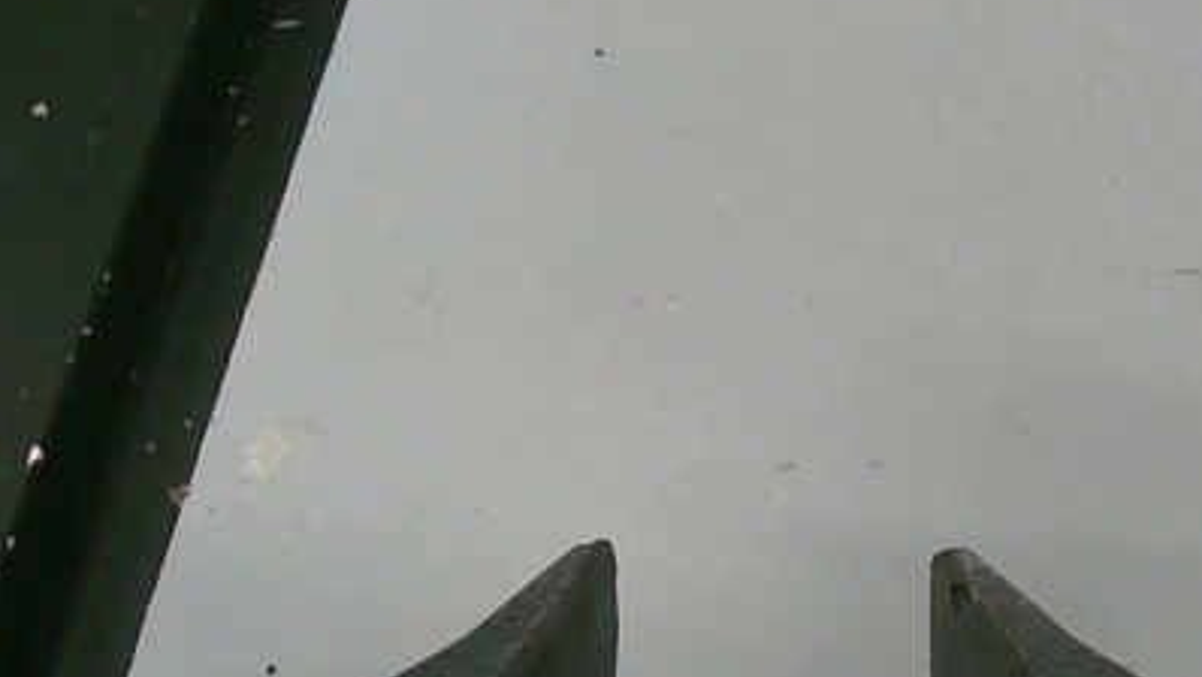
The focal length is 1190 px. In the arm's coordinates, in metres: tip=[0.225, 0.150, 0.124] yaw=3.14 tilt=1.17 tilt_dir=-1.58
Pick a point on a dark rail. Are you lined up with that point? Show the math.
Dark rail: pixel (70, 104)
Where the gripper would land if lowered straight down: (762, 663)
Error right in the image ~ -0.175 m
Error up in the image ~ 0.139 m
Image right, in the arm's axes = (cos(yaw), sin(yaw)) = (cos(3.14), sin(3.14)) = (-1.000, 0.002)
Image up, in the arm's axes = (-sin(yaw), cos(yaw)) = (-0.002, -1.000)
Move = error right * image right + error up * image up = -0.175 * (-1.000, 0.002) + 0.139 * (-0.002, -1.000) = (0.175, -0.139) m
Goal = tip + move = (0.225, 0.150) + (0.175, -0.139) = (0.400, 0.011) m
Distance to move = sqrt(0.175**2 + (-0.139)**2) = 0.223 m
Lined up (within 0.02 m)? 0.223 >= 0.02, so no
